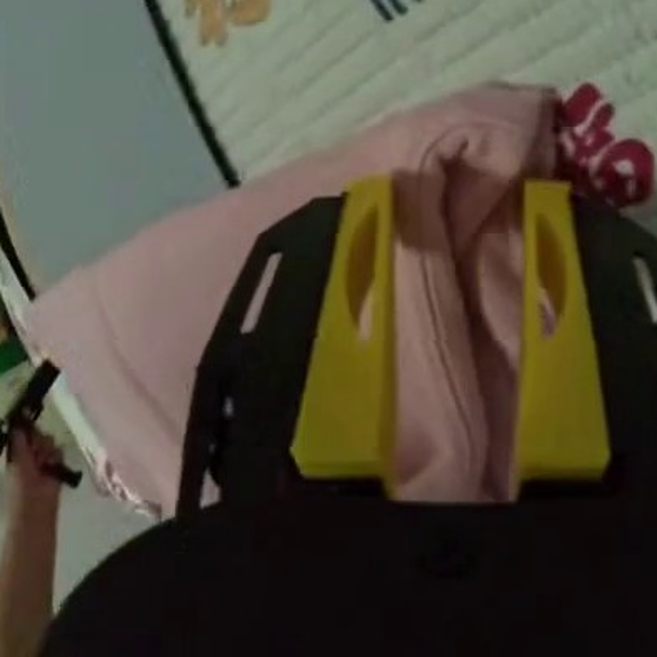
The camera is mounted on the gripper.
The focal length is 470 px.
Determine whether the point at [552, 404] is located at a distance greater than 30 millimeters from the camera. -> yes
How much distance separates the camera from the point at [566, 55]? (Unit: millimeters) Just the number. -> 105
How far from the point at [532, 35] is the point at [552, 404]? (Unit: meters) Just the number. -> 0.108
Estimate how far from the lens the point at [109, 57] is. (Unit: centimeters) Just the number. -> 23.7
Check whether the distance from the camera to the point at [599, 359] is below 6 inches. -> yes
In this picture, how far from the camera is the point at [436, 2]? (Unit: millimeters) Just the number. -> 119
